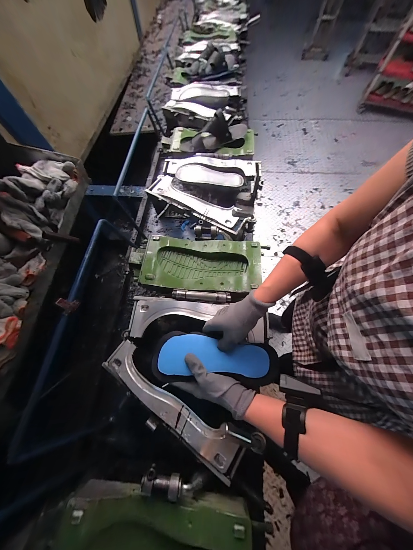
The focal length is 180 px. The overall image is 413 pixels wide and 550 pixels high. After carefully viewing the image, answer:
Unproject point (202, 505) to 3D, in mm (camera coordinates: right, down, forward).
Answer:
(-9, 441, 350)

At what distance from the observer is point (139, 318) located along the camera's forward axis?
49.8cm

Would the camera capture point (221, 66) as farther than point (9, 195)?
Yes

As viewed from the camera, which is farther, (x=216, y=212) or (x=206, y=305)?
(x=216, y=212)

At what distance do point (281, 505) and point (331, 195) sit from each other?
7.652 feet

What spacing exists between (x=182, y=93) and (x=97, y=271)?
1298 mm

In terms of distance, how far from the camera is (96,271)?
4.734 feet

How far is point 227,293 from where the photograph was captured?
51.0cm

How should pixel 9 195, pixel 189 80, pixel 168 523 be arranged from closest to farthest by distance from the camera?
pixel 168 523, pixel 9 195, pixel 189 80

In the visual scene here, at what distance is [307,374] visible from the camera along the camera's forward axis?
0.523m

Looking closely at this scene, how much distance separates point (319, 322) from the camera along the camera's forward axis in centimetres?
39.4

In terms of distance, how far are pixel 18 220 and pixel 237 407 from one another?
0.736 metres

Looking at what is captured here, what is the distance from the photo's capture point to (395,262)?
18.5cm

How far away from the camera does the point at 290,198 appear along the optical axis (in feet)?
6.049

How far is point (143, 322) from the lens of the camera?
1.619ft

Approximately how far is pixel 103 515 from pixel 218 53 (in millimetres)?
1906

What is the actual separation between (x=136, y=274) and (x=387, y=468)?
23.56 inches

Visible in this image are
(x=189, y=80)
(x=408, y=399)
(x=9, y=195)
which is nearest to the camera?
(x=408, y=399)

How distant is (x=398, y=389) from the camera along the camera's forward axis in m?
0.184

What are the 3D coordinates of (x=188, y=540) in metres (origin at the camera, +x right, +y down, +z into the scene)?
(-0.031, 0.471, 0.325)

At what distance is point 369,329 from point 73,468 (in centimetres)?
67.7

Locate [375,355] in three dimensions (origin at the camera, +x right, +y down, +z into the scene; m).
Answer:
(0.192, 0.092, 0.209)
